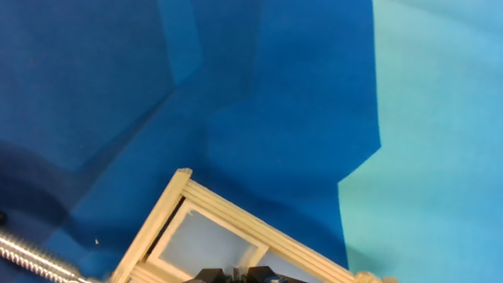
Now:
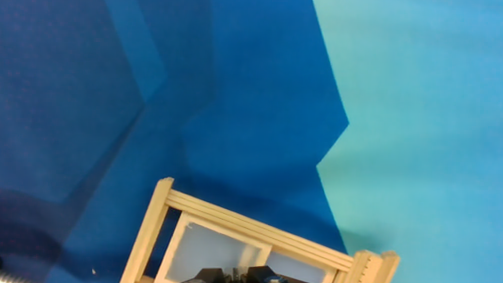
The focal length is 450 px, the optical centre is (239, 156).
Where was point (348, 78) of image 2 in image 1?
[390, 101]
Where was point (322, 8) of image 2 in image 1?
[381, 22]
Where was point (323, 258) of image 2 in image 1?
[324, 272]
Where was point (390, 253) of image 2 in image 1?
[392, 280]
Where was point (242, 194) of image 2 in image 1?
[257, 195]
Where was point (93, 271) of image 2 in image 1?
[96, 241]
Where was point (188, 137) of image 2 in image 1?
[213, 130]
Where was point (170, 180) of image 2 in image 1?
[189, 172]
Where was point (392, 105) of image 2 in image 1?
[428, 136]
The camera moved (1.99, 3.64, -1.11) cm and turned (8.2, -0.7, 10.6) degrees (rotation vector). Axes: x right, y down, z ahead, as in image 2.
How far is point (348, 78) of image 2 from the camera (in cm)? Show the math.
Same point in image 1: (390, 101)
Lens distortion: small
Without the rotation = (390, 101) rotated by (-8.2, 0.7, -10.6) degrees = (388, 138)
Disparity in y = 138 - 78 = 60 px
Pixels from centre = 138 - 156 = -18 px
Depth = (focal length * move down - pixels from centre * move ahead) / disparity = (450 * 3.64 - (-18) * (-1.11)) / 60 = (1638 - 19.98) / 60 = 1618.02 / 60 = 27.0 cm
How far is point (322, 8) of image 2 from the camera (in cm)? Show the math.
Same point in image 1: (381, 22)
Lens distortion: small
Without the rotation = (381, 22) rotated by (-8.2, 0.7, -10.6) degrees = (362, 66)
Disparity in y = 66 - 8 = 58 px
Pixels from centre = 66 - 156 = -90 px
Depth = (focal length * move down - pixels from centre * move ahead) / disparity = (450 * 3.64 - (-90) * (-1.11)) / 58 = (1638 - 99.9) / 58 = 1538.1 / 58 = 26.5 cm
